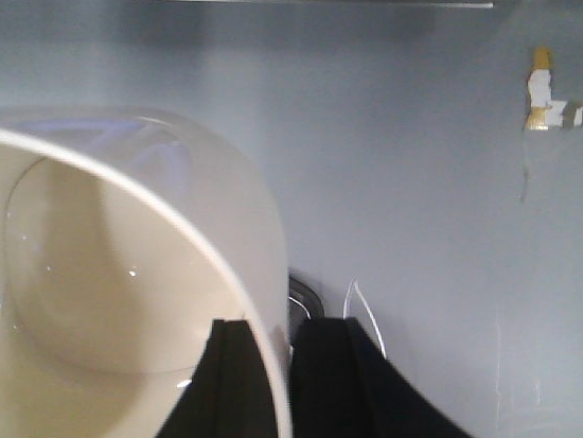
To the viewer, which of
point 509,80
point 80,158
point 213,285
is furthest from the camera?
point 509,80

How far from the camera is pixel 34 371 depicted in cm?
20.3

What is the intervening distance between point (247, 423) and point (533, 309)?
110.9 centimetres

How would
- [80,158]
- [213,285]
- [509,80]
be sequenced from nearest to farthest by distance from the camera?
[80,158]
[213,285]
[509,80]

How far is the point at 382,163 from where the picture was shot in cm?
105.4

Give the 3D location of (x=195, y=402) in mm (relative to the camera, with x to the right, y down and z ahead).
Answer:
(-15, 28, 81)

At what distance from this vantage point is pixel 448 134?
1.057m

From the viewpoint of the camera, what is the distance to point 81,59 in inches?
41.93

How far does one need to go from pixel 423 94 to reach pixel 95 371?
972 mm

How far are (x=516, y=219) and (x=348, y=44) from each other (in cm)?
48.6

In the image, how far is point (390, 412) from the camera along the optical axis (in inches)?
2.95

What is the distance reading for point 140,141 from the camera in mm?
104

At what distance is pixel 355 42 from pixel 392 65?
0.285 feet

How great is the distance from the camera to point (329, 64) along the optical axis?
1.053m

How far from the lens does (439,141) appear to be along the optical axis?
105.8cm

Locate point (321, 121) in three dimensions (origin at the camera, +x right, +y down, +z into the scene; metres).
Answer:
(0.061, -0.197, 1.056)

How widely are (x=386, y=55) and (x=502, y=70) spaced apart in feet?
0.753

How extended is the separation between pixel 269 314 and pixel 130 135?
47 millimetres

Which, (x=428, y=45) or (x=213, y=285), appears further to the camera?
(x=428, y=45)

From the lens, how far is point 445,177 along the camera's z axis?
1057 millimetres

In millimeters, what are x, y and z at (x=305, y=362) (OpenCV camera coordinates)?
(2, 25, 91)

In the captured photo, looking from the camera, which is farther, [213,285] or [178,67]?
[178,67]
